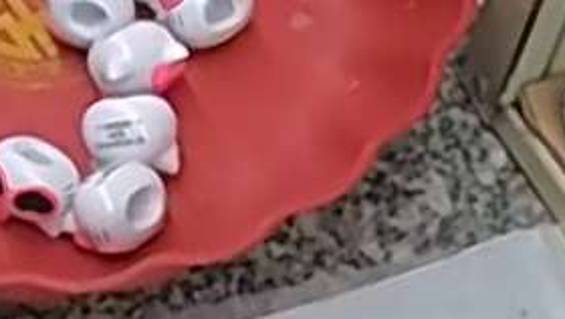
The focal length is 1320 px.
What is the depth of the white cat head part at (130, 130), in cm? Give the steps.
Endpoints: (81, 135), (178, 135)
Physical size ≈ 2.6 cm
Size in the image = 178 - 81 = 97 px
Distance = focal length · physical size / size in the image = 1320 · 2.6 / 97 = 35.4 cm
